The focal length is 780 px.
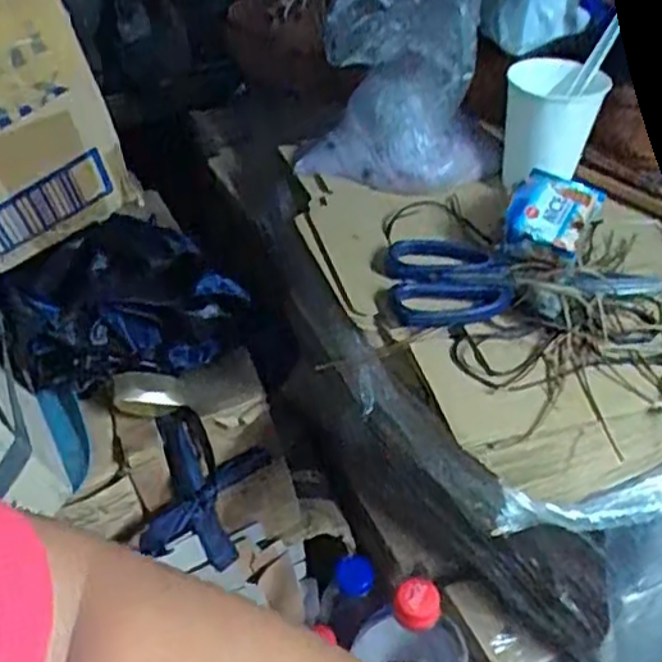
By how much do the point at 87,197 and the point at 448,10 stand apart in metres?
0.268

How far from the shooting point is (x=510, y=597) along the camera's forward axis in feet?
1.957

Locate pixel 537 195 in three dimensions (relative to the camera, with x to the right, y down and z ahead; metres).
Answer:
(0.138, -0.091, 0.525)

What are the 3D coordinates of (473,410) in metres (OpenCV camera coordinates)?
(0.078, 0.044, 0.427)

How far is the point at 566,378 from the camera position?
44.4cm

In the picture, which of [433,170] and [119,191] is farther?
[433,170]

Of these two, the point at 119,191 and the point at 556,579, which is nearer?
the point at 119,191

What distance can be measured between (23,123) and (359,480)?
38.2 centimetres

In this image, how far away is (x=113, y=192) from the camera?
0.470 meters

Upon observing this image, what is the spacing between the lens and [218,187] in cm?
65.9

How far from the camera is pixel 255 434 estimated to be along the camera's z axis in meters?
0.566

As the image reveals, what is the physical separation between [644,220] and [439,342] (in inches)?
8.29

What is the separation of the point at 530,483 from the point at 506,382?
2.26 inches

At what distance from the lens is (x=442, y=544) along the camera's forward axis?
2.039 ft

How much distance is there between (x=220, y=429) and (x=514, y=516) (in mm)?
221

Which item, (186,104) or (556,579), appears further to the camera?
(186,104)

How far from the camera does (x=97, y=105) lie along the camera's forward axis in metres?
0.416

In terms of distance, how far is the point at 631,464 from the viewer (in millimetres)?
443

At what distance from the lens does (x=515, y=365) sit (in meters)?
0.452

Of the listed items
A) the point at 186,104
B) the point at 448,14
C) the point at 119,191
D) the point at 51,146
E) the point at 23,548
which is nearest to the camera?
the point at 23,548

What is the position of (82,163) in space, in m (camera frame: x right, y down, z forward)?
(-0.138, -0.093, 0.433)

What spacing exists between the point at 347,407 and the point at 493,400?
0.213 metres

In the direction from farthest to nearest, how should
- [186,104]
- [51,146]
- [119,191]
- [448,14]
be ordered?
[186,104] > [448,14] > [119,191] > [51,146]
